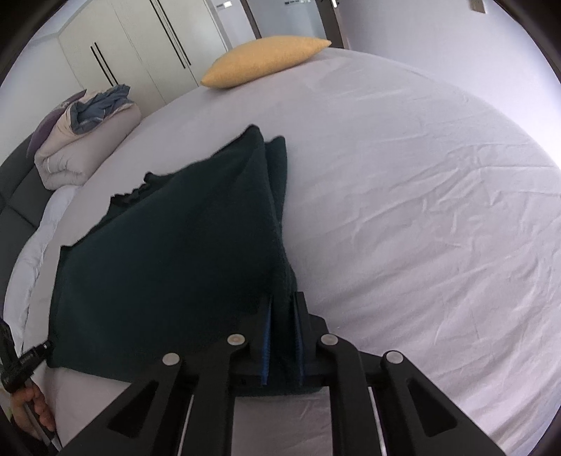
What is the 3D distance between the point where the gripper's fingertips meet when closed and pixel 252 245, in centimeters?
3.9

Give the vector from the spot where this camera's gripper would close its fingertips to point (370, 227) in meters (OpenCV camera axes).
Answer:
(0.061, -0.046, 0.007)

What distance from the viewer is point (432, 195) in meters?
0.134

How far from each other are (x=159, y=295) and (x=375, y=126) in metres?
0.272

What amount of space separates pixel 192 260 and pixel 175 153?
0.979 ft

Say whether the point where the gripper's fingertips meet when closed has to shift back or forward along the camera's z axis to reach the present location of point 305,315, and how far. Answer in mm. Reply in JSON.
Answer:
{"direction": "back", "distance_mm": 39}

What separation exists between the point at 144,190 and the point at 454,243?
0.372m

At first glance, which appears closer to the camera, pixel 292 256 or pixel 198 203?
pixel 292 256

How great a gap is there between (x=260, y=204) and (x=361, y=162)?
101mm

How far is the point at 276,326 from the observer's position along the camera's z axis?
0.101m

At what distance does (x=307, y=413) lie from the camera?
0.280ft

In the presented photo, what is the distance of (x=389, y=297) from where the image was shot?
4.26 inches

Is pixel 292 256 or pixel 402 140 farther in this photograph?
pixel 402 140

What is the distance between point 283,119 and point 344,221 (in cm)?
21.0

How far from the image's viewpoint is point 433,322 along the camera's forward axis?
9.1 centimetres

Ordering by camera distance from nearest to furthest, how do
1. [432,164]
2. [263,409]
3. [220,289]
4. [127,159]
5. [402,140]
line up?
[263,409]
[220,289]
[432,164]
[402,140]
[127,159]

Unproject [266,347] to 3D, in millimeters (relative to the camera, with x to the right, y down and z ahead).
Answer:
(-5, 40, 73)

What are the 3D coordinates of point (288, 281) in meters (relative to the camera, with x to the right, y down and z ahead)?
(0.005, 0.022, 0.115)

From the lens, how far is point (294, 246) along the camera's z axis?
0.146m

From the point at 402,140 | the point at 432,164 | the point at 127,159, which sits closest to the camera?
the point at 432,164

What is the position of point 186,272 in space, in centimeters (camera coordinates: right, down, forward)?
(-6.7, 2.2, 14.3)

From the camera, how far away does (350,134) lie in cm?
20.4

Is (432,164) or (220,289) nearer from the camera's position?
(220,289)

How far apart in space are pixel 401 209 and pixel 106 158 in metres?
1.332

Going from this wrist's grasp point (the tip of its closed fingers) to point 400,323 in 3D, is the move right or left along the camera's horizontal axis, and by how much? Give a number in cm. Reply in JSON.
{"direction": "right", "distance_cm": 6.6}

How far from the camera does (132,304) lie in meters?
0.147

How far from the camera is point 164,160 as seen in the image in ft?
1.123
